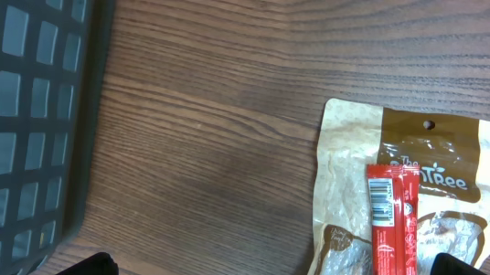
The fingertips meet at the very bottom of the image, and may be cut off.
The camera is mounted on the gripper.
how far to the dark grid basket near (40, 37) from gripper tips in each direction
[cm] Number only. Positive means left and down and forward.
14.3, -6.3, 13.1
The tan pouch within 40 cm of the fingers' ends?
yes
